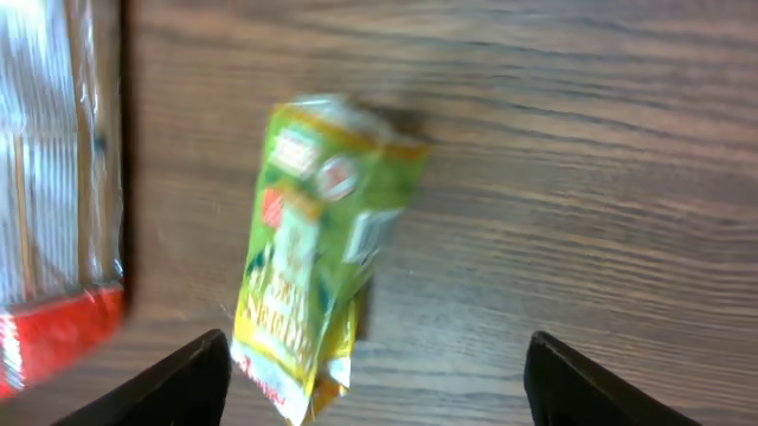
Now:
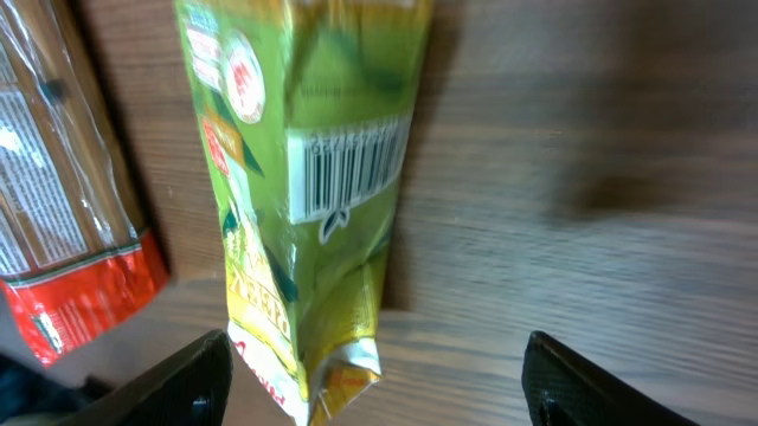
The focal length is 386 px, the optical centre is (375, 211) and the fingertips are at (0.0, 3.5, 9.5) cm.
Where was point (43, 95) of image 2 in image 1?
[92, 150]
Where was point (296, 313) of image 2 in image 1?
[324, 327]
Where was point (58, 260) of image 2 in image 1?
[50, 292]
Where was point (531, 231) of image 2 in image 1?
[461, 280]
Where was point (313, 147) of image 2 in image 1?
[369, 218]
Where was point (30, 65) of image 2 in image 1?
[91, 124]
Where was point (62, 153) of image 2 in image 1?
[87, 197]
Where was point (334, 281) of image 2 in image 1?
[339, 308]
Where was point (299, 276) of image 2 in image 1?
[338, 298]
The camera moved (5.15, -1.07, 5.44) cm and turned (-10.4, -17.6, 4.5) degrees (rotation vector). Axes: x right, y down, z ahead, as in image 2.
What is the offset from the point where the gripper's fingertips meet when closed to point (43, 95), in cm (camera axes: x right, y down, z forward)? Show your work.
Match in image 1: (92, 150)
Lens distortion: small
With the camera's turn undone = (92, 150) rotated by (10.4, 17.6, -4.5) degrees = (232, 106)
Shift in x = 232 − 43 = 189 px
Pixels from centre = 232 − 375 = -143 px
Depth = (focal length × move right − pixels from centre × move ahead) / shift = (386 × 5.15 − (-143) × 5.44) / 189 = (1987.9 − (-777.92)) / 189 = 2765.82 / 189 = 14.6 cm
Right of the camera ≈ -12.7 cm
Down from the camera ≈ -4.5 cm
From the fingertips = (right, down, depth) − fingertips = (-12.7, -4.5, 14.6) − (0.0, 3.5, 9.5) = (-12.7, -8.0, 5.1) cm
Between the fingers? no
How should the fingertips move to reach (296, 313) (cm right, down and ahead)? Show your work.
Match in image 1: (324, 327)
Lens distortion: small
With the camera's turn undone = (324, 327) rotated by (10.4, 17.6, -4.5) degrees = (450, 253)
Shift in x = 450 − 296 = 154 px
Pixels from centre = 450 − 375 = 75 px
Depth = (focal length × move right − pixels from centre × move ahead) / shift = (386 × 5.15 − 75 × 5.44) / 154 = (1987.9 − 408) / 154 = 1579.9 / 154 = 10.3 cm
Right of the camera = (x − centre x) × depth / focal length = (296 − 375) × 10.3 / 386 = -2.1 cm
Down from the camera = (y − centre y) × depth / focal length = (313 − 211) × 10.3 / 386 = 2.7 cm
From the fingertips = (right, down, depth) − fingertips = (-2.1, 2.7, 10.3) − (0.0, 3.5, 9.5) = (-2.1, -0.8, 0.8) cm
Between the fingers? maybe
